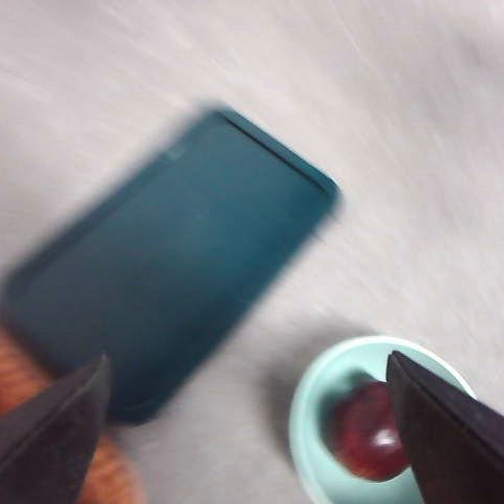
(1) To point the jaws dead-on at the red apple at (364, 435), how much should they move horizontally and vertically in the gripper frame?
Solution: right: 0.068 m, down: 0.134 m
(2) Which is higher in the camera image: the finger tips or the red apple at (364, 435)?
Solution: the finger tips
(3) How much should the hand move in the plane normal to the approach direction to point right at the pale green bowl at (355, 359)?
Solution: right: 0.077 m, down: 0.129 m
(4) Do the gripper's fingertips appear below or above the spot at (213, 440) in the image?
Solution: above
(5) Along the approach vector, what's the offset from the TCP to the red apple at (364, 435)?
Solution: 0.128 m
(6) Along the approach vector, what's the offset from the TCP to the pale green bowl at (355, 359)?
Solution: 0.202 m
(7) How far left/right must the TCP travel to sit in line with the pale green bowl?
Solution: right: 0.077 m
